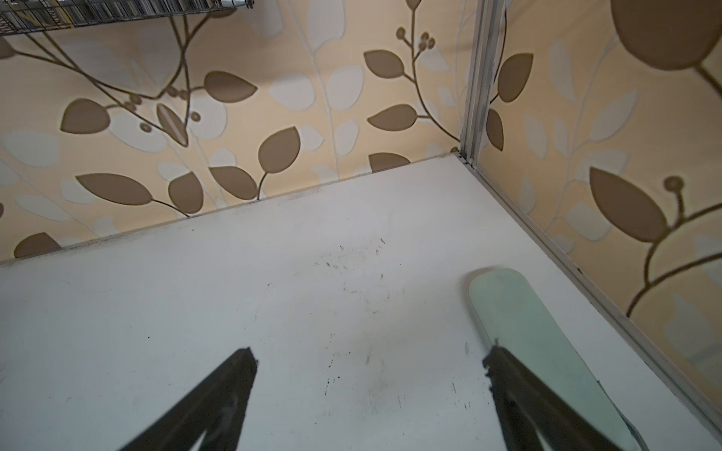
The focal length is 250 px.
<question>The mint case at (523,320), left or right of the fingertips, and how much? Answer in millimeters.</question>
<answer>163 right</answer>
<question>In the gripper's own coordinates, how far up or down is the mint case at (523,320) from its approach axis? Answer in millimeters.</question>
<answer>122 down</answer>
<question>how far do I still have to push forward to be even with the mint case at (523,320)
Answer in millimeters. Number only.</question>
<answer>130</answer>
